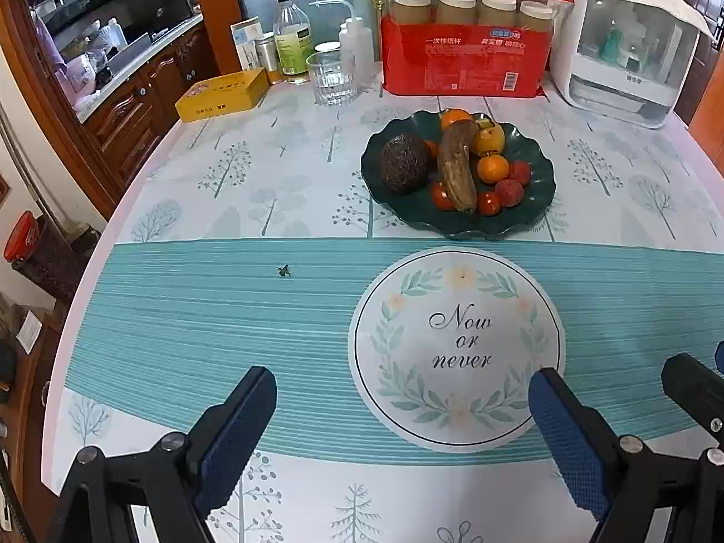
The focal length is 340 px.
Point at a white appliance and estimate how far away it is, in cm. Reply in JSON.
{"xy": [624, 41], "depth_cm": 40.0}
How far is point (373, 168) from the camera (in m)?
0.402
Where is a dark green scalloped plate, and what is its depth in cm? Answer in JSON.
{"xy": [534, 213], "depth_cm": 35.9}
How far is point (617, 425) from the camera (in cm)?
25.2
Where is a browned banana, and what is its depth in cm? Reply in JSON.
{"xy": [456, 164], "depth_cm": 33.8}
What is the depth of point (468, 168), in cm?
34.0
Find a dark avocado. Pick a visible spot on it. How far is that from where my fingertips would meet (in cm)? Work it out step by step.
Where the fingertips would meet: pixel (397, 368), depth ≈ 13.1 cm
Dark avocado: pixel (405, 164), depth ≈ 36.4 cm
Ahead = object depth - fingertip depth = 36.4 - 13.1 = 23.3 cm
Right of the fingertips ≈ 0.8 cm
Down from the fingertips ≈ -16.1 cm
Total distance = sqrt(ahead^2 + right^2 + down^2) = sqrt(23.3^2 + 0.8^2 + (-16.1)^2) = 28.3 cm
